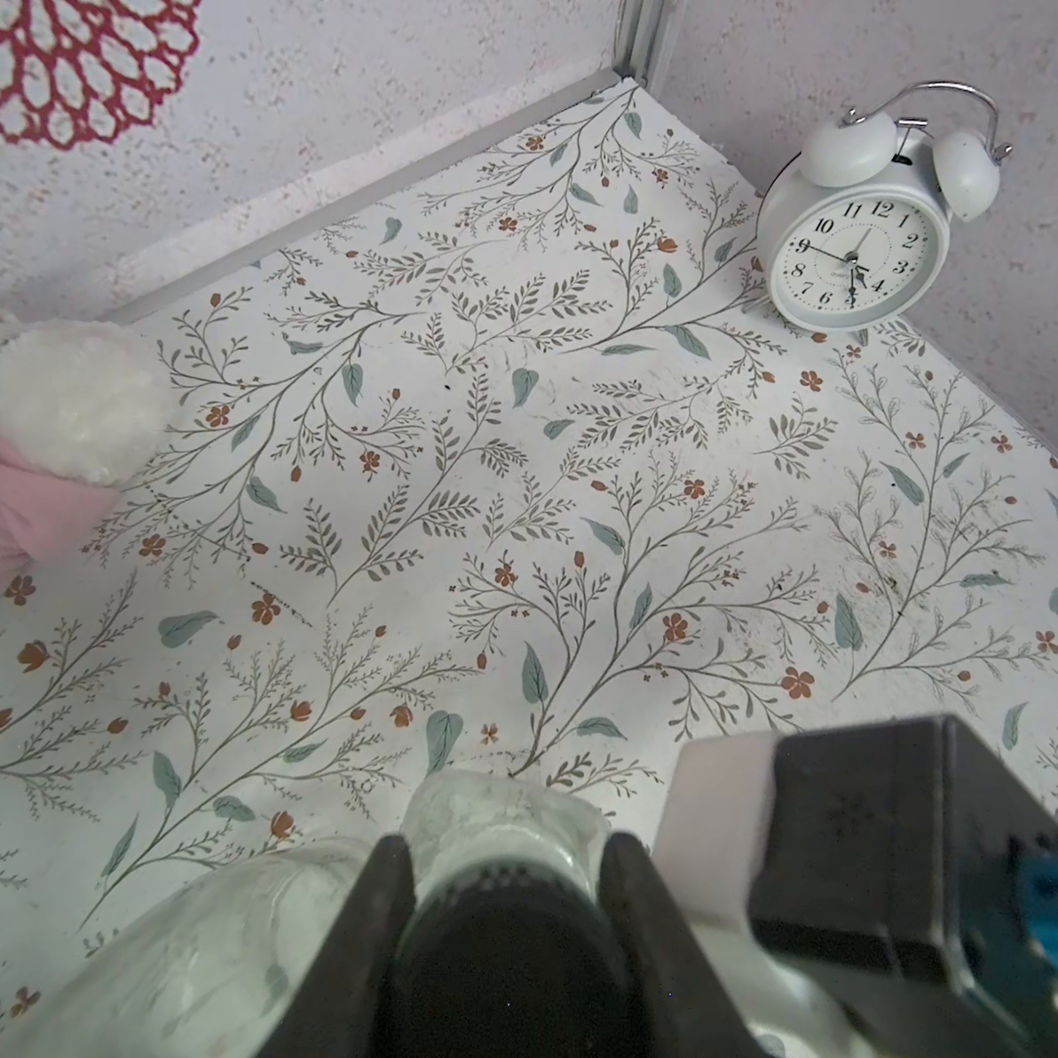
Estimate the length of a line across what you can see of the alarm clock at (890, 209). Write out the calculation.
Real size ~ 11.0 cm
Opposite edges: (804, 146), (947, 251)
Apparent size = sqrt((947 - 804)**2 + (251 - 146)**2) = 177 px
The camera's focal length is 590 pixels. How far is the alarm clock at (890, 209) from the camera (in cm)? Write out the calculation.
Depth = focal length * real size / apparent size = 590 * 11.0 / 177 = 36.7 cm
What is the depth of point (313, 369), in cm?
40.0
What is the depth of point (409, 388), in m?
0.399
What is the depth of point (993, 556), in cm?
37.6
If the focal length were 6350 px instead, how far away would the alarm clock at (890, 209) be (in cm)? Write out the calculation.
Depth = focal length * real size / apparent size = 6350 * 11.0 / 177 = 394.6 cm
